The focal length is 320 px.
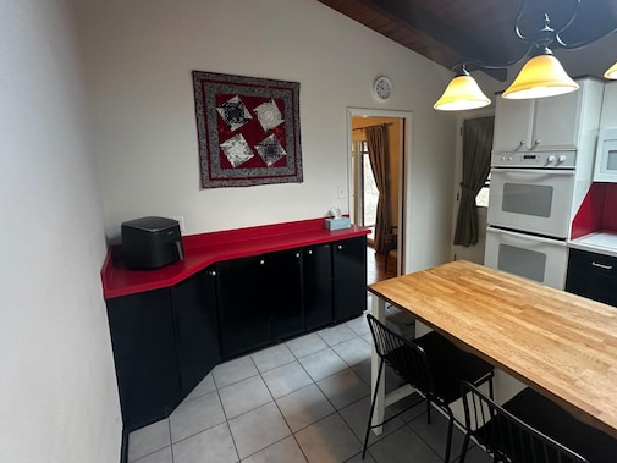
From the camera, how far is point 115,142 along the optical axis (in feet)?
7.34

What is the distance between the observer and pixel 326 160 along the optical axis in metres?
2.98

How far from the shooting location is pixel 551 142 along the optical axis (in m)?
2.25

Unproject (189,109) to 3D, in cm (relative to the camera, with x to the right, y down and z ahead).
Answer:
(-86, -91, 238)

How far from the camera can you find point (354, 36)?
2851 millimetres

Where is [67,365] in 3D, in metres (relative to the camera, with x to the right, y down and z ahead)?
(-0.71, 0.39, 1.05)

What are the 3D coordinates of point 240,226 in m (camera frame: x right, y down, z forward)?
(-0.56, -0.05, 2.74)

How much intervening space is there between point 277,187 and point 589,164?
248 centimetres

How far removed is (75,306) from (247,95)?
190 cm

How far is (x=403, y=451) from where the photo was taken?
1.75 meters

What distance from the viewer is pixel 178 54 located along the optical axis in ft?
7.52

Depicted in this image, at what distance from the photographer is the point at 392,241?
493 cm

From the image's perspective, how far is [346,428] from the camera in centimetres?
192

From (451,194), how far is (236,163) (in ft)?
8.71

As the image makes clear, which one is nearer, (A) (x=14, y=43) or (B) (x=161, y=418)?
(A) (x=14, y=43)

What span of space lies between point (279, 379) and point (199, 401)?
52 centimetres

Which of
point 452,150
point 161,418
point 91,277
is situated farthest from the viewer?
point 452,150

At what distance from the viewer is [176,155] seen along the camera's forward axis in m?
2.42

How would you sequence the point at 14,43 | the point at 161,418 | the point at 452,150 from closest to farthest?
the point at 14,43 < the point at 161,418 < the point at 452,150

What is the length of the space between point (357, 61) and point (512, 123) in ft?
4.98

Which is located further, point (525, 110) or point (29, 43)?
point (525, 110)

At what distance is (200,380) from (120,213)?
4.28 feet

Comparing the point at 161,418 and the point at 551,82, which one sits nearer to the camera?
the point at 551,82
